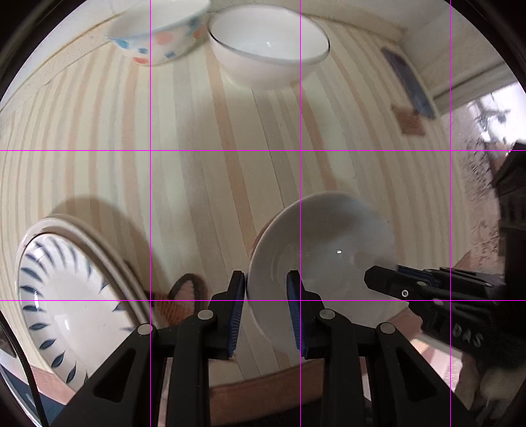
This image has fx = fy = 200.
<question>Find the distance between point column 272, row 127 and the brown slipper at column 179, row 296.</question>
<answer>6.7 inches.</answer>
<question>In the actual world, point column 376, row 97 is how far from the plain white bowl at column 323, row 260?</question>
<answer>9.1 inches.</answer>
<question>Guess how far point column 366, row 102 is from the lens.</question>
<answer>7.8 inches.</answer>
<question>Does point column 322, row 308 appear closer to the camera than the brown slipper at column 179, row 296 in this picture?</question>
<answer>Yes.</answer>
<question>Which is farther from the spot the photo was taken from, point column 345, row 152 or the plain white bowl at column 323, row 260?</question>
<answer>Point column 345, row 152.</answer>
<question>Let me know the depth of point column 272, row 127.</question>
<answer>6.8 inches.</answer>
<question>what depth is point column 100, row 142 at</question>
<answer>5.4 inches.</answer>
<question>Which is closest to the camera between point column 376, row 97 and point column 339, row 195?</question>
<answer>Point column 339, row 195.</answer>
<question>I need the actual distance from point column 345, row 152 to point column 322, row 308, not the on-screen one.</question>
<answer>6.4 inches.</answer>
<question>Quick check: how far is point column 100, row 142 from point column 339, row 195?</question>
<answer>8.7 inches.</answer>
